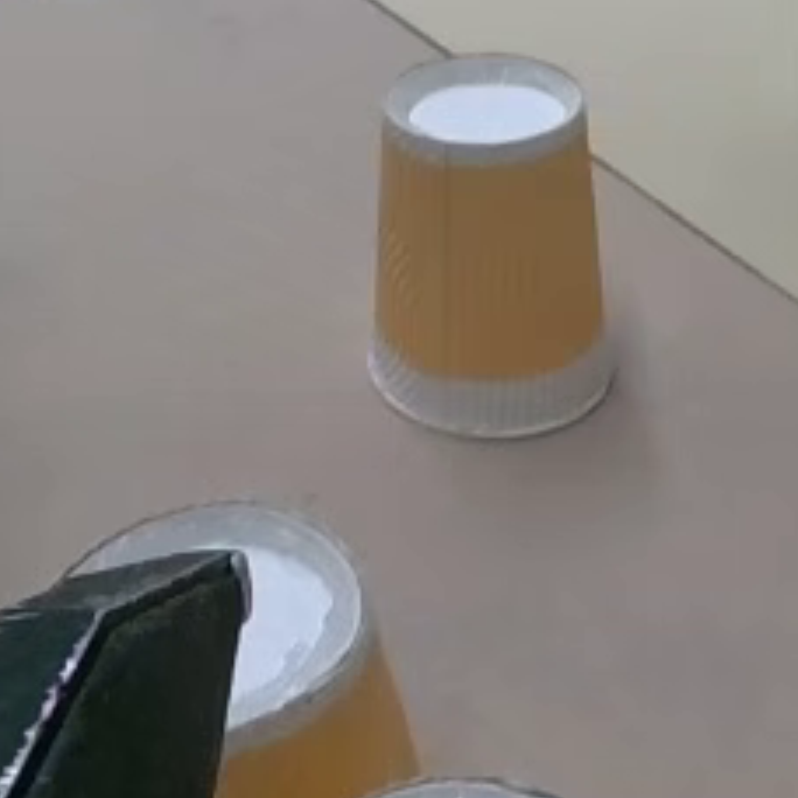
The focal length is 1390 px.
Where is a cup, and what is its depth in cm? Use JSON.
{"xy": [495, 344], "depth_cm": 36.4}
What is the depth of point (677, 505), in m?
0.374
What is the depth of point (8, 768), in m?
0.065
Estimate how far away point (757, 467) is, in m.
0.386
